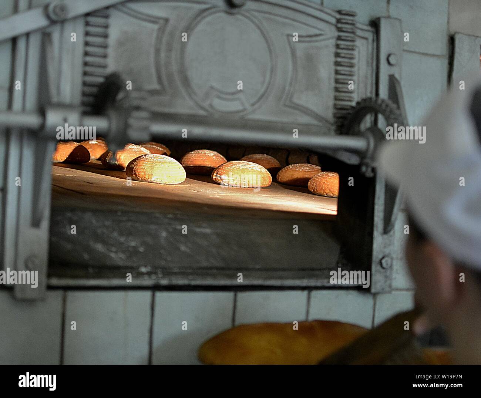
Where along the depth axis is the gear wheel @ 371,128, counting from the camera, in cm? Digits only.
174.1
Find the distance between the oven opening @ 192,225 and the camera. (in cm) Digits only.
179.6
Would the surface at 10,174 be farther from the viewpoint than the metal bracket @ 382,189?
No
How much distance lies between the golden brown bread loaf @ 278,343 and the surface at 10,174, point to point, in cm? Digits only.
67.4
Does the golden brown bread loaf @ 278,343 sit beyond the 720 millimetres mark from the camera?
Yes
